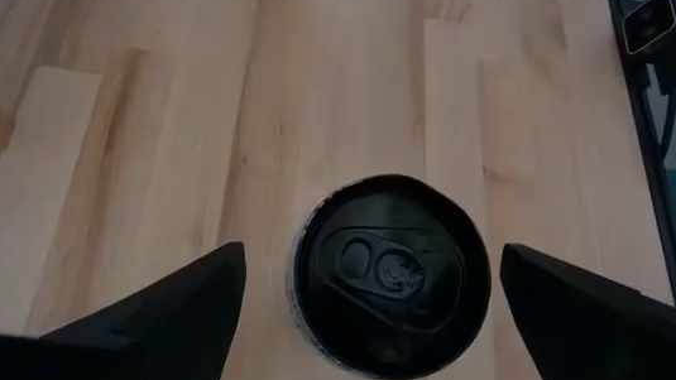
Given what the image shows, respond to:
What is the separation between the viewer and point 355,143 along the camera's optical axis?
0.299m

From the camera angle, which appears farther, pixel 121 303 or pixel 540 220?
pixel 540 220

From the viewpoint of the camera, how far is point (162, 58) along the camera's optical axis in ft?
0.962

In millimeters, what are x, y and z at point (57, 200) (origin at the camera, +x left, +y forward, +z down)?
(169, 248, 6)

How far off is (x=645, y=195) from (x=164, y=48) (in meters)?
0.395

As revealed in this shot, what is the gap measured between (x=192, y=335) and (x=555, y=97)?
14.31 inches

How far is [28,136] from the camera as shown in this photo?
0.844ft

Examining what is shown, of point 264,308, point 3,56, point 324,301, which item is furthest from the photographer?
point 3,56

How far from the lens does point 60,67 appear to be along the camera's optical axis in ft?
0.908

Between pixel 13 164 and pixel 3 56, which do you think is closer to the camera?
pixel 13 164

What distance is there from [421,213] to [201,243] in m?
0.177

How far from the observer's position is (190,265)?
3.50 inches

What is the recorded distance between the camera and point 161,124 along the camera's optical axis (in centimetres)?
27.6

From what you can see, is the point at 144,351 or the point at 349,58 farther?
the point at 349,58

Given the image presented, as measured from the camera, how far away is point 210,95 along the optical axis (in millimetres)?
291

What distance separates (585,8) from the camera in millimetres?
396

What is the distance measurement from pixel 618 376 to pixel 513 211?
0.249 m

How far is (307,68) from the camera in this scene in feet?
1.027

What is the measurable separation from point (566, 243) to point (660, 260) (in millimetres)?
82

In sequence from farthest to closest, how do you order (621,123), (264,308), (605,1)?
(605,1) > (621,123) > (264,308)

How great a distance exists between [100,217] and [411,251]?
0.213 m

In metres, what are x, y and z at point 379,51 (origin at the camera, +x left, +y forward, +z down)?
(-0.034, 0.331, -0.112)

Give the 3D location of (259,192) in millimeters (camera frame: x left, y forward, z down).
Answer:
(52, 272, 2)
